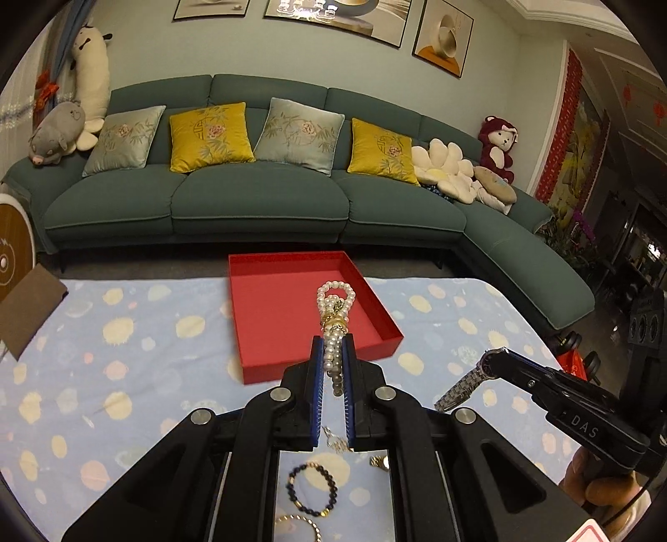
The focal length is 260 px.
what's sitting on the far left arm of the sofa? a grey stuffed animal
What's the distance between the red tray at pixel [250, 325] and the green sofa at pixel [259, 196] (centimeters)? roughly 65.4 cm
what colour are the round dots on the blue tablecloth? they're mostly pale yellow and white.
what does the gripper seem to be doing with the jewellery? putting it in a box
